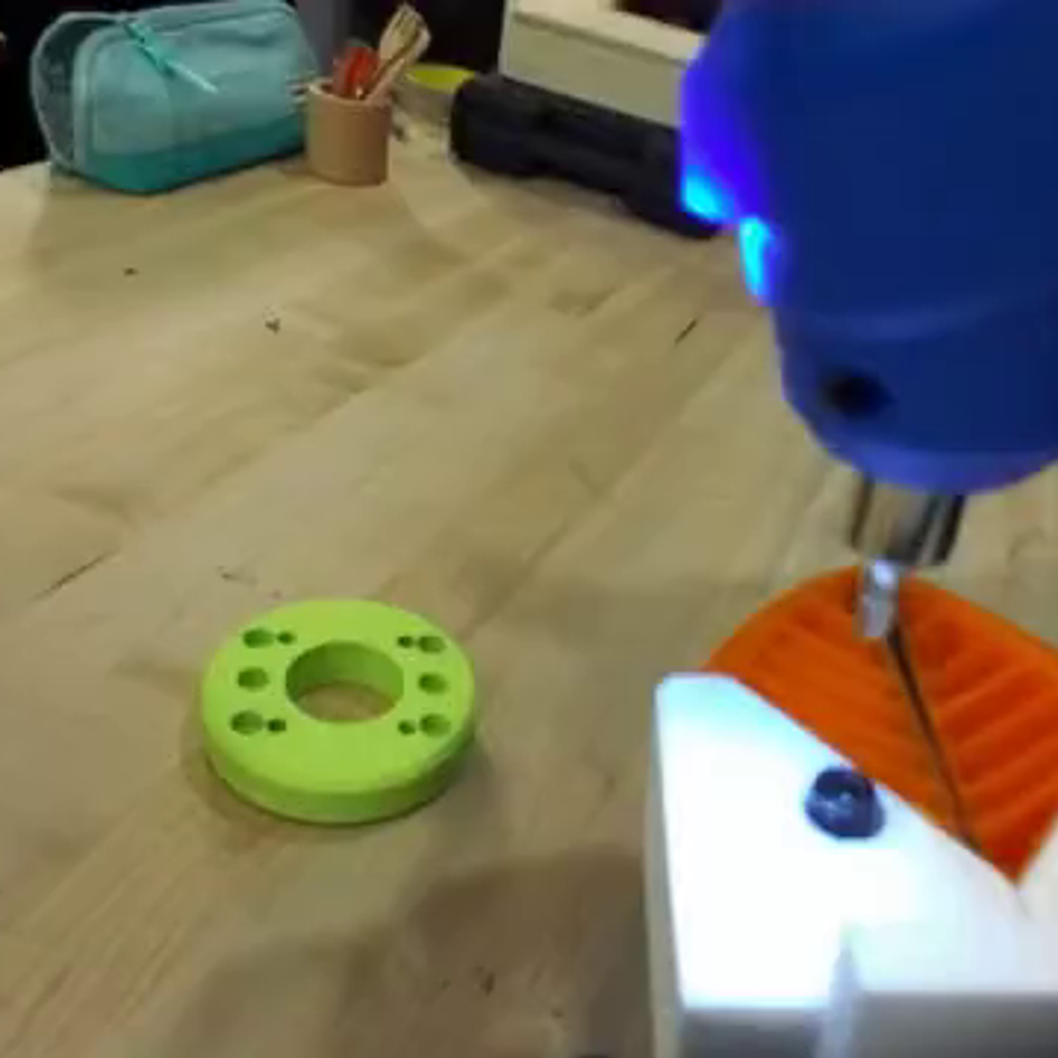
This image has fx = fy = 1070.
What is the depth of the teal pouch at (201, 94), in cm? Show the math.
True size ~ 18.4 cm
Opposite edges: (36, 110), (303, 85)
Size in pixels = sqrt((303 - 36)**2 + (110 - 85)**2) = 268 px
Distance = focal length * true size / size in pixels = 1070 * 18.4 / 268 = 73.5 cm
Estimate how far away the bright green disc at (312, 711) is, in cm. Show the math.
True size ~ 8.3 cm
Opposite edges: (201, 711), (473, 711)
Size in pixels = 473 - 201 = 272 px
Distance = focal length * true size / size in pixels = 1070 * 8.3 / 272 = 32.7 cm
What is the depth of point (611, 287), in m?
0.710
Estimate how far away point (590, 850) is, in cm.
34.1
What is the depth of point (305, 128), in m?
0.781
